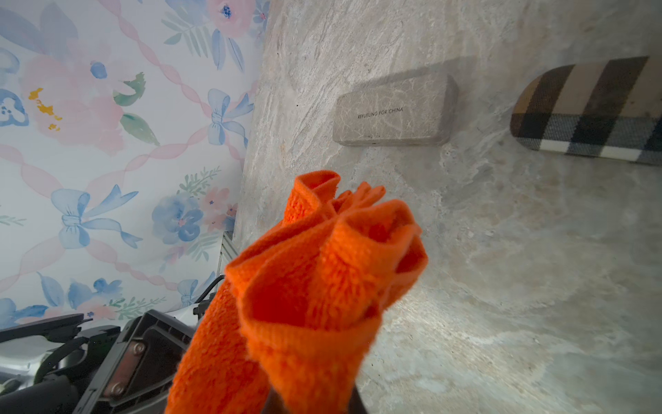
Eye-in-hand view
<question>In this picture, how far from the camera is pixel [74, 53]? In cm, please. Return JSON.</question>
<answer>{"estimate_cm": 46.7}</answer>
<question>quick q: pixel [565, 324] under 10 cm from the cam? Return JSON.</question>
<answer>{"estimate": false}</answer>
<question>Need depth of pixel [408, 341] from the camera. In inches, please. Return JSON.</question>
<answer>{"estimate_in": 11.5}</answer>
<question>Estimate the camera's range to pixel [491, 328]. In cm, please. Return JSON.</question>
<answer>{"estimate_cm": 23.0}</answer>
